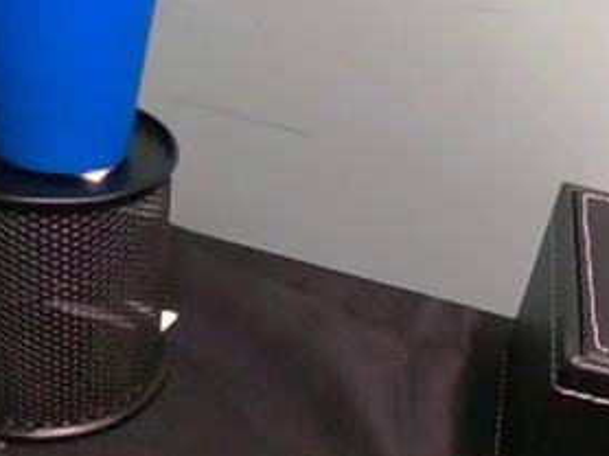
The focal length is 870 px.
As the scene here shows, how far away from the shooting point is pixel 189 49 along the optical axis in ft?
2.284

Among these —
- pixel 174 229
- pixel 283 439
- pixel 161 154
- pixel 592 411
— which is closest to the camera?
pixel 592 411

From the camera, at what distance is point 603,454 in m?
0.246

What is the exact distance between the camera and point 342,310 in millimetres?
405

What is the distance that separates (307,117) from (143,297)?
408mm

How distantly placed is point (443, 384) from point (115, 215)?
168 millimetres

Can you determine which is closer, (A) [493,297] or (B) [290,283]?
(B) [290,283]

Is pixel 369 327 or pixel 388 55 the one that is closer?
pixel 369 327

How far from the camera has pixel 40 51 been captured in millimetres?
254

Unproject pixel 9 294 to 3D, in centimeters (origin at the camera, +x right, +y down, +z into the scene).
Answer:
(-9.2, 2.1, 27.7)

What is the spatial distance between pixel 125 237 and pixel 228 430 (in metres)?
0.090

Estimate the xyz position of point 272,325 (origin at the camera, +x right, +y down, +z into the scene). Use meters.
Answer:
(-0.014, 0.044, 0.386)

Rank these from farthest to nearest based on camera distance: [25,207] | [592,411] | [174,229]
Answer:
[174,229], [25,207], [592,411]

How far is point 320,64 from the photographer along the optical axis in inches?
26.34

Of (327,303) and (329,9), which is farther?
(329,9)

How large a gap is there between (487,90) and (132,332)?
0.410m

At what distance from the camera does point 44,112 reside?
266mm

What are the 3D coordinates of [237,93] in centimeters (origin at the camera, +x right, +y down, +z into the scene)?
(-5.2, -10.7, 70.0)

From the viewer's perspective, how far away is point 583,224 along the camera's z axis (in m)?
0.312

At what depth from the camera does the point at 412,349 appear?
386mm

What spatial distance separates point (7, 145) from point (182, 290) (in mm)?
138

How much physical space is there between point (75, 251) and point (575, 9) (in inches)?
17.51

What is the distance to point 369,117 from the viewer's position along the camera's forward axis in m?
0.677
